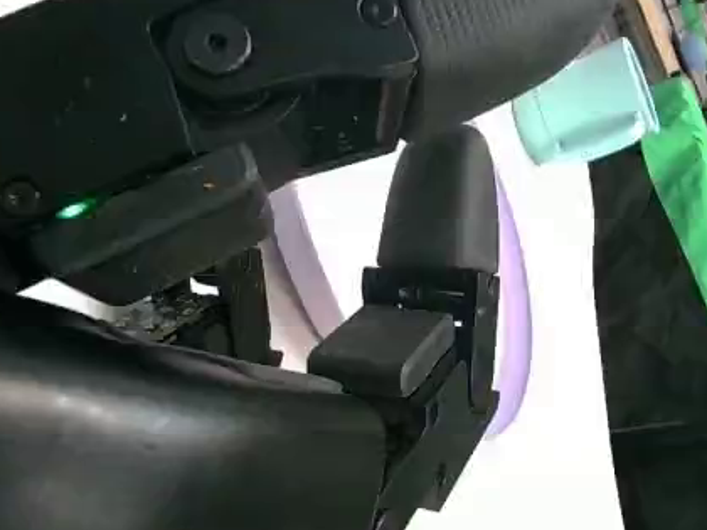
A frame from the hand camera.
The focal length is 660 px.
**Taking depth into account, what's the distance between the surface at (352,261) and the surface at (361,206), in inches? No need to be exact. Tell me briefly.**
I'd say 1 in.

**Give me the depth of the surface at (369,194). I need it in inches. No need to be exact. Tell me briefly.**
The surface at (369,194) sits about 12 in away.

**depth from camera for the surface at (352,261)
I need it in inches. No need to be exact. Tell me briefly.**
About 11 in.

**Could you work out the distance between the surface at (369,194) and the surface at (283,286), in inches? No need to be exact. Tell me briefly.**
~3 in

**Which object lies further away from the lens, the surface at (361,206) or the surface at (287,290)? Tell me briefly.**
The farther one is the surface at (361,206).

**What's the distance to the surface at (283,286) from the camera position, in inches? No need to be exact. Tell me briefly.**
Roughly 10 in.

